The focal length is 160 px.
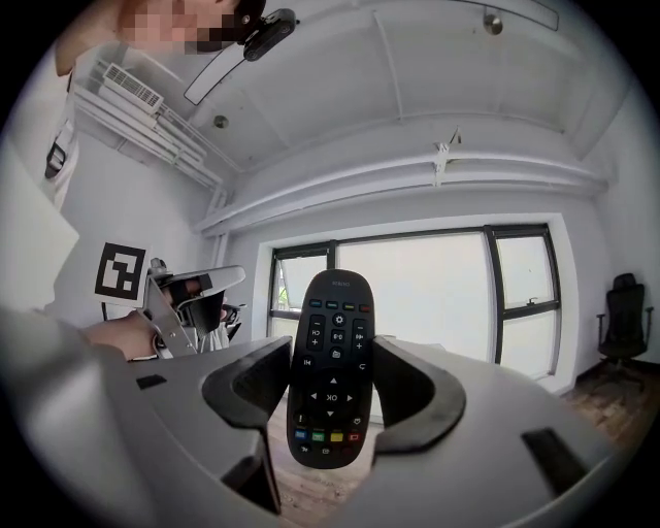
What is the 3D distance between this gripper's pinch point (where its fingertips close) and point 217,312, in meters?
0.182

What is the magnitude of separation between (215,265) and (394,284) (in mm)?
2356

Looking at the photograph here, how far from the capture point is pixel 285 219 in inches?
71.33

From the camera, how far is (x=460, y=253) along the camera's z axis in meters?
1.304

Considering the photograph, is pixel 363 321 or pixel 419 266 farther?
pixel 419 266

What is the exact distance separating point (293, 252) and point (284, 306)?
789mm

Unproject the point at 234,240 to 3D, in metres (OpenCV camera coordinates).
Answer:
(-1.523, -0.345, 2.182)

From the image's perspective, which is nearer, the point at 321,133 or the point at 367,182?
the point at 367,182

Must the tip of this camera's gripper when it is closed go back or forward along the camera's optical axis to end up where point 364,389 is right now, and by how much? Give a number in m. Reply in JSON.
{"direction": "back", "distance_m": 0.020}

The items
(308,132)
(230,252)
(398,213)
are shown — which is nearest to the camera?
(398,213)

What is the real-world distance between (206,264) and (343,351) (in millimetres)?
2826

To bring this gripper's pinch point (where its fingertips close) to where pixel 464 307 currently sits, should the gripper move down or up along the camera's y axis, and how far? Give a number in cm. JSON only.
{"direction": "down", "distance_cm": 37.6}

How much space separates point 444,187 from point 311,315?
1.572m

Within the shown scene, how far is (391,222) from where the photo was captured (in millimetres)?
1309

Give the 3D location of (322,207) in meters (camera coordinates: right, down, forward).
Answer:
(-0.105, -0.577, 1.571)

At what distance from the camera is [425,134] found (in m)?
1.221

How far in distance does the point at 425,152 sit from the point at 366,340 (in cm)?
118.1

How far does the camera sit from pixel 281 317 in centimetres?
188.4

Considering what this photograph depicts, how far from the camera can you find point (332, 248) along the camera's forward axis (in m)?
1.772

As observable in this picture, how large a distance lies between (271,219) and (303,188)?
695 mm

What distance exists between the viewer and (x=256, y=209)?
1554mm

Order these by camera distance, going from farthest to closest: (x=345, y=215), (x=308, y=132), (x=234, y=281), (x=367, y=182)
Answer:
1. (x=308, y=132)
2. (x=345, y=215)
3. (x=367, y=182)
4. (x=234, y=281)

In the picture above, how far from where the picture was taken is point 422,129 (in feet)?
4.084

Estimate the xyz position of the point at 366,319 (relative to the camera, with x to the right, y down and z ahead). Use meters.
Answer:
(0.025, 0.041, 0.108)

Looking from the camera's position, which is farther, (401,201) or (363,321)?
(401,201)

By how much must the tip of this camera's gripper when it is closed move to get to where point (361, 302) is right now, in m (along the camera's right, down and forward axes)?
(0.029, -0.023, 0.006)

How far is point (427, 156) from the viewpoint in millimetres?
796
